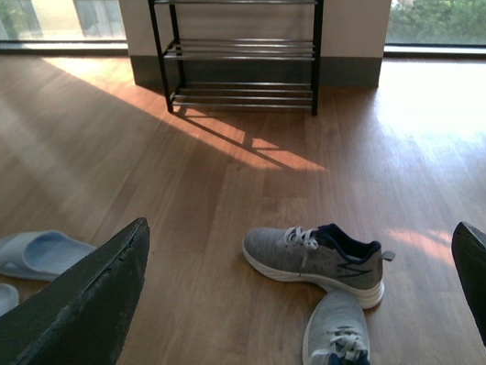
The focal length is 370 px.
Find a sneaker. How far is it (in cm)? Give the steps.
Position in the image: (323, 257)
Edge pixels: (248, 233), (382, 276)
Span in pixels = sqrt((382 - 248)^2 + (276 - 233)^2) = 141 px
True span ≈ 24.9 cm
Distance from the camera = focal length * true span / span in pixels = 370 * 24.9 / 141 = 65.3 cm
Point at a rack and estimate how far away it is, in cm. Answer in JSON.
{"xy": [286, 52], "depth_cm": 128.2}
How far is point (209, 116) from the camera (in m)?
1.171
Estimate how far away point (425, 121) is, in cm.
113.5
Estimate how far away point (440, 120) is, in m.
1.140
